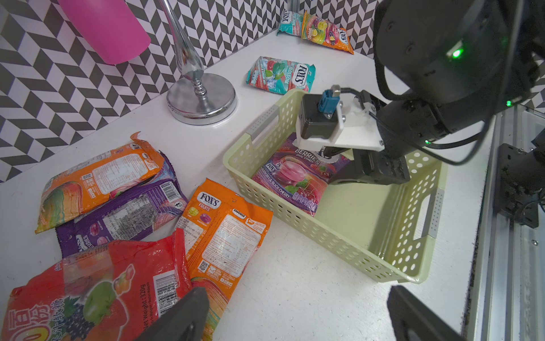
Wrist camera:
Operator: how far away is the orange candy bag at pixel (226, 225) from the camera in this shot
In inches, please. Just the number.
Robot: 10.9
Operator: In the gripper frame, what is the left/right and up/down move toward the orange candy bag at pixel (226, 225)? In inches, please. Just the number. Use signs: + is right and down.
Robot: [-3.5, +3.6]
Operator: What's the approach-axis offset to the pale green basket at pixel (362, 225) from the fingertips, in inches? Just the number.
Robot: 7.4
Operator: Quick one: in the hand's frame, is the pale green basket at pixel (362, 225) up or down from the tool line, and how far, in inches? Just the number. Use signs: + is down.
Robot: +4.4
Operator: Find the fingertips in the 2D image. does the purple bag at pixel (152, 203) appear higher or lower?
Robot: higher
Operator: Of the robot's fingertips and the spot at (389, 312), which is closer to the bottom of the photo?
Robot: the spot at (389, 312)
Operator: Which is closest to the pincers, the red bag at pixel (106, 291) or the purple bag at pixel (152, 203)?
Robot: red bag
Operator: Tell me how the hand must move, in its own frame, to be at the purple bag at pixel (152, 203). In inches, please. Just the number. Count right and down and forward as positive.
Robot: [-8.1, +2.8, +7.2]
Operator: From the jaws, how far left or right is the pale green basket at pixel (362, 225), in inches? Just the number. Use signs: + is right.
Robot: +4.8
